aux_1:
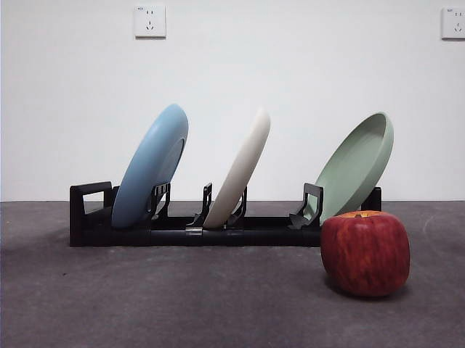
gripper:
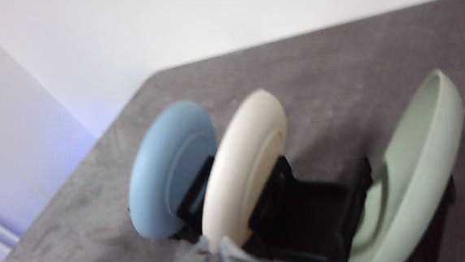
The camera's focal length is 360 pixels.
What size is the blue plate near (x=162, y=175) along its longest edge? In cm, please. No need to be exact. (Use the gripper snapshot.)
19 centimeters.

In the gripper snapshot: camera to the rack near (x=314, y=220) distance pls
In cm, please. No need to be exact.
46 centimeters.

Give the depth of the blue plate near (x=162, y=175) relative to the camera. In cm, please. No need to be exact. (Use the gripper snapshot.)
45 centimeters.

